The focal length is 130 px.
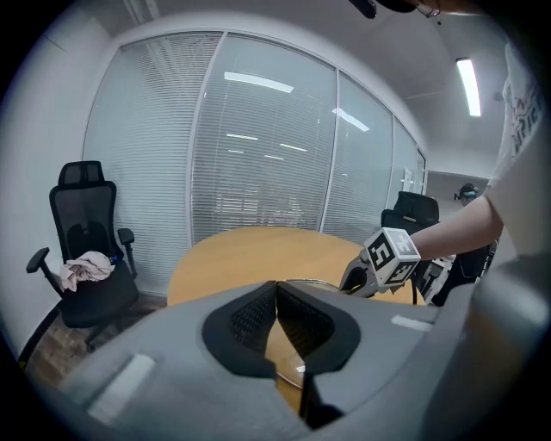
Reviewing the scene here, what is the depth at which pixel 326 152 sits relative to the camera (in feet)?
3.39

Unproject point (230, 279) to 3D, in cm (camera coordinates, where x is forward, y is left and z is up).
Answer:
(36.7, 13.8, -18.8)

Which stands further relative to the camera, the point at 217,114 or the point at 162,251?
the point at 162,251

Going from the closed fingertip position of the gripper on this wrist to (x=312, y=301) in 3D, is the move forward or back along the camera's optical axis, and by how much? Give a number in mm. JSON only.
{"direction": "back", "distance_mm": 37}

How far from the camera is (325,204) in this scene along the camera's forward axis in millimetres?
1148

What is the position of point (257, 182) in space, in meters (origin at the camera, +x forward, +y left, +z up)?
(0.940, 0.129, 0.270)

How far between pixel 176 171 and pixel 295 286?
3.391 feet

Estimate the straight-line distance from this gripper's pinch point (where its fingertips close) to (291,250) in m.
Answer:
0.54

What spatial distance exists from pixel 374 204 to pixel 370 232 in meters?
0.37

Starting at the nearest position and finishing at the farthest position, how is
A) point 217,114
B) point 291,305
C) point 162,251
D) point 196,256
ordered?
point 291,305 < point 196,256 < point 217,114 < point 162,251

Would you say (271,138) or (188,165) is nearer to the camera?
(188,165)

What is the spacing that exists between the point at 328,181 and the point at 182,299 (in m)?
1.23

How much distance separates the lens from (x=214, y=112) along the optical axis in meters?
0.72

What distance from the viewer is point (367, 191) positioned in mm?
1295

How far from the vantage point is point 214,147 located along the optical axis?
79.2 cm

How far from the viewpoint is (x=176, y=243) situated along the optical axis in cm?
87.0

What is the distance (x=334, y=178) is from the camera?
3.653 feet

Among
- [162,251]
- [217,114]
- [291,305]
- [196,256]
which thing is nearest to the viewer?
[291,305]

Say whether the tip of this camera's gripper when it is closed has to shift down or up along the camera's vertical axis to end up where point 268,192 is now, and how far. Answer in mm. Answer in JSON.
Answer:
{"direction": "up", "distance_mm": 253}

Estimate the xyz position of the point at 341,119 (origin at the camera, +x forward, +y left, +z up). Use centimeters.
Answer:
(98.4, -63.1, 94.9)

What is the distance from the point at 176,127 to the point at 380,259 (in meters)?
1.22

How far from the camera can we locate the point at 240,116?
30.62 inches

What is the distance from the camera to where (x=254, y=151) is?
87.4cm

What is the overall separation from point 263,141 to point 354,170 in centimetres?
94.0

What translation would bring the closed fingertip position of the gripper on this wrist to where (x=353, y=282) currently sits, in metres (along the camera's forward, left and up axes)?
(0.173, -0.191, -0.109)

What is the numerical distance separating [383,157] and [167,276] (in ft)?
8.79
